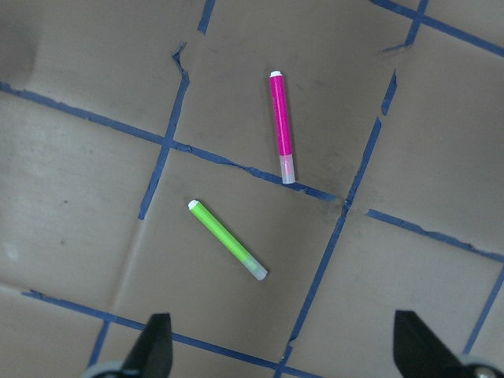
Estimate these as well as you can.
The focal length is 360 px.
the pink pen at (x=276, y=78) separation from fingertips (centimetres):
32.5
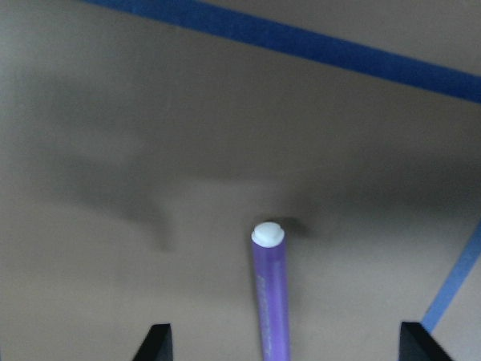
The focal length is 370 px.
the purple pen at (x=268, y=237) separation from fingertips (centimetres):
4.0
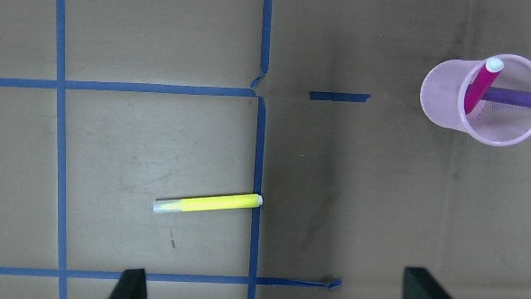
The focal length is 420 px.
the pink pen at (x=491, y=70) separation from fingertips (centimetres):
33.4
